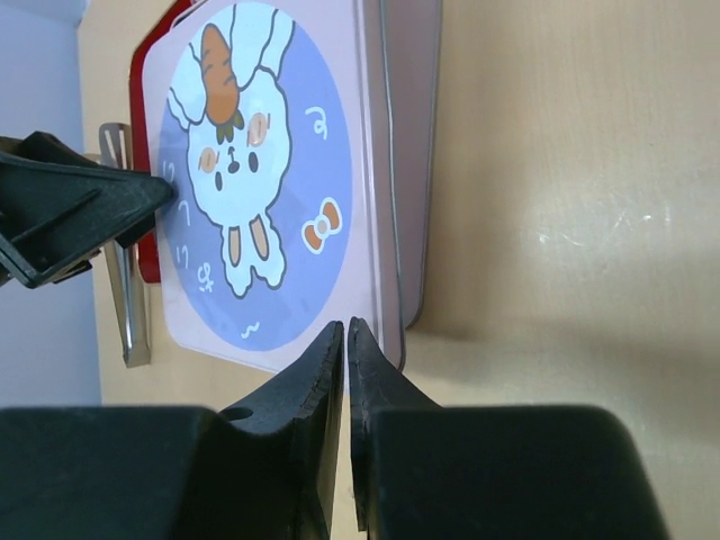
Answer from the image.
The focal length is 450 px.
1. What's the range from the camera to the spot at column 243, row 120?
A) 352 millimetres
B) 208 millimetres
B)
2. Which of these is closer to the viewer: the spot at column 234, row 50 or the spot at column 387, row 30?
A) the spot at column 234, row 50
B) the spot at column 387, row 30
B)
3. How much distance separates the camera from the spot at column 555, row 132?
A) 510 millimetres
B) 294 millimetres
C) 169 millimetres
C)
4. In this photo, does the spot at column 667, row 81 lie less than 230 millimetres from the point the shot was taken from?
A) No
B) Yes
B)
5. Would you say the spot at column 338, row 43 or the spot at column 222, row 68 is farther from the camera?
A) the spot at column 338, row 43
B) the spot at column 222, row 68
B)
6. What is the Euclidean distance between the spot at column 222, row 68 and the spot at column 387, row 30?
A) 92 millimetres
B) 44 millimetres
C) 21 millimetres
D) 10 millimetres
A)
